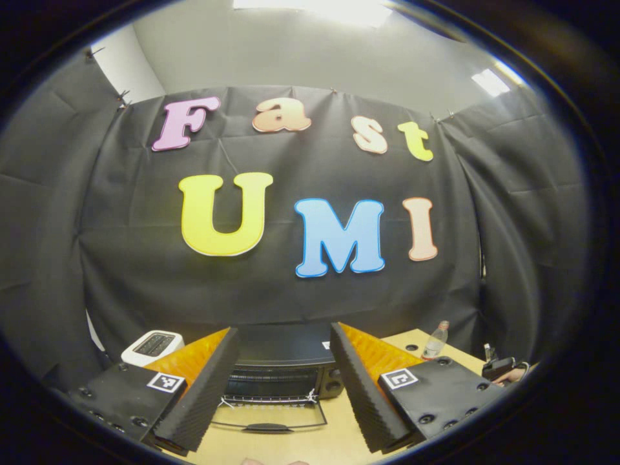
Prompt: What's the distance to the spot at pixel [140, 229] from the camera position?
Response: 595mm

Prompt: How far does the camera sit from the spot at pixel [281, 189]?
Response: 762mm

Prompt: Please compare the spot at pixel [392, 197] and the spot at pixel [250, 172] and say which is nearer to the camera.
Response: the spot at pixel [250, 172]

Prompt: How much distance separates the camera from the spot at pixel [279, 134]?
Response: 783mm

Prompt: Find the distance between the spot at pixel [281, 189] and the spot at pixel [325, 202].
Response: 176mm

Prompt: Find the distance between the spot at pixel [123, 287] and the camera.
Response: 559mm

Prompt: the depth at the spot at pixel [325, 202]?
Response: 783mm

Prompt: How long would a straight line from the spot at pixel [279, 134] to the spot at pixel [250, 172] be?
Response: 237mm

